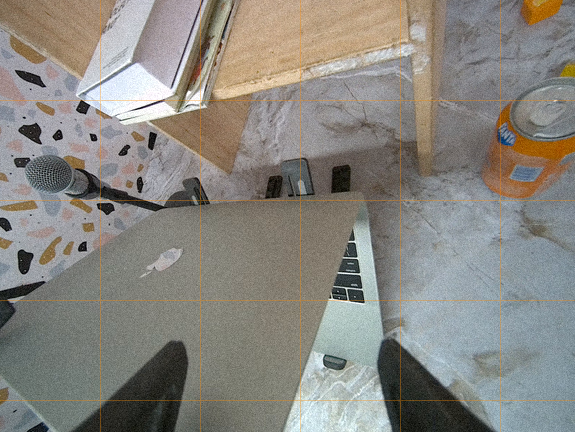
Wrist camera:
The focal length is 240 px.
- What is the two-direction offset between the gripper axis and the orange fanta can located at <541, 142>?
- The offset is 0.210 m right and 0.049 m up.
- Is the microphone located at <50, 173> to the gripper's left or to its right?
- Easy: left.
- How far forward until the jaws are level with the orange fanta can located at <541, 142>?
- 0.142 m or so.
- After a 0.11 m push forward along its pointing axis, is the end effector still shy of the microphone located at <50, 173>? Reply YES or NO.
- YES.
